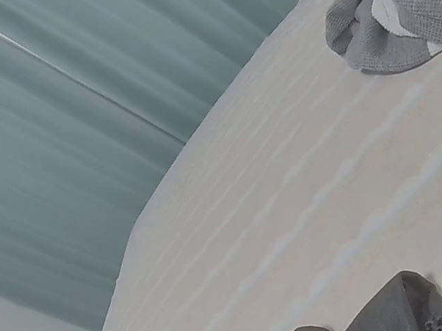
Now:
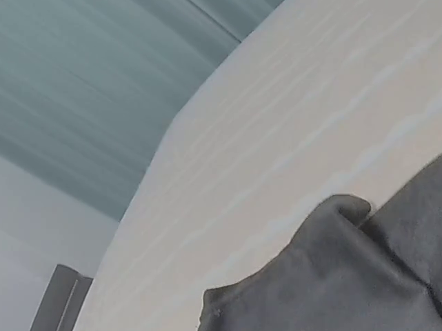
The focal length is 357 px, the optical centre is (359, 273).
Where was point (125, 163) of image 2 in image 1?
[93, 274]
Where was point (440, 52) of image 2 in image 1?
[364, 172]
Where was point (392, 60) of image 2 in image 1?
[325, 180]
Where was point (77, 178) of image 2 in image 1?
[48, 294]
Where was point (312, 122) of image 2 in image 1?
[266, 245]
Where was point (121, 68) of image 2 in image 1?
[75, 183]
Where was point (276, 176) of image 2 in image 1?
[244, 300]
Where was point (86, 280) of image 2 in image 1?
out of view
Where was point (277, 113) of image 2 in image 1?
[233, 232]
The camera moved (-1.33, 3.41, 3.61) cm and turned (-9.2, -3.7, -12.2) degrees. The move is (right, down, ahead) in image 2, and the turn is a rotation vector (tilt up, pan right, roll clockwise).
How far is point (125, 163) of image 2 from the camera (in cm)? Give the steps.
Match in image 1: (93, 274)
Lens distortion: too large to triangulate
Depth: about 186.5 cm
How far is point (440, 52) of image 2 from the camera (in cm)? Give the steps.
Match in image 1: (364, 172)
Lens distortion: too large to triangulate
Depth: about 21.2 cm
